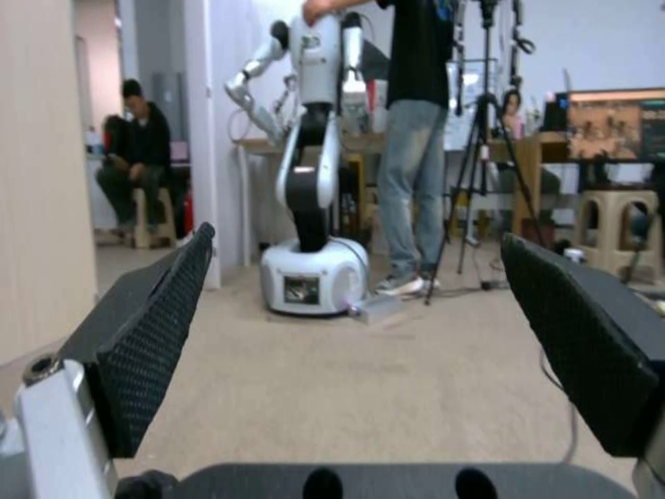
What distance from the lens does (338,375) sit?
108.4 centimetres

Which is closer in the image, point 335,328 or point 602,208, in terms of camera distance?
point 335,328

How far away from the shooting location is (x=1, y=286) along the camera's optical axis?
1138 mm

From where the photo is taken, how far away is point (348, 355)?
120.6 centimetres

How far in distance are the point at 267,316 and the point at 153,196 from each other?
177.2cm

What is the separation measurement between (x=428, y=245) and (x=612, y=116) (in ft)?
3.721

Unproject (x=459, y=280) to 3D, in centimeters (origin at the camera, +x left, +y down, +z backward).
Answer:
(-75.5, 13.3, -201.7)

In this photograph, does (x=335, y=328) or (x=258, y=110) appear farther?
(x=258, y=110)

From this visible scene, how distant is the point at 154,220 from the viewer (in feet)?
9.251

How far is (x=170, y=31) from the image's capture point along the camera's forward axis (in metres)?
3.994

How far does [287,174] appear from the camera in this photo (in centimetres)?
147.2

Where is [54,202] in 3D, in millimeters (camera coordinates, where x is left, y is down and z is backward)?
(1085, -142, -1293)

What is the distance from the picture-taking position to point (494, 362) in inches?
44.93

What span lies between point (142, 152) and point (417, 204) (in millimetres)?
2351

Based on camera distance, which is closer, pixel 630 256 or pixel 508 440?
pixel 508 440

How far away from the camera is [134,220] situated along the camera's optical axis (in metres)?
2.842

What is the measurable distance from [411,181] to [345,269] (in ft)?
1.732

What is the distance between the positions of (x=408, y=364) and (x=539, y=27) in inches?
152.50

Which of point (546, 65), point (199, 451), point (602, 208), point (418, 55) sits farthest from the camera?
point (546, 65)

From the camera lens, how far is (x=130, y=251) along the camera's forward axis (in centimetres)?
279.4

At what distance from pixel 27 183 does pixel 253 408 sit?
1055 millimetres

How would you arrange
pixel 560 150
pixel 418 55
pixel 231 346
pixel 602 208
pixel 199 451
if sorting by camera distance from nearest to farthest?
1. pixel 199 451
2. pixel 231 346
3. pixel 418 55
4. pixel 602 208
5. pixel 560 150

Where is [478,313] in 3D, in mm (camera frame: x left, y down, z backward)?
(-664, 216, -1541)
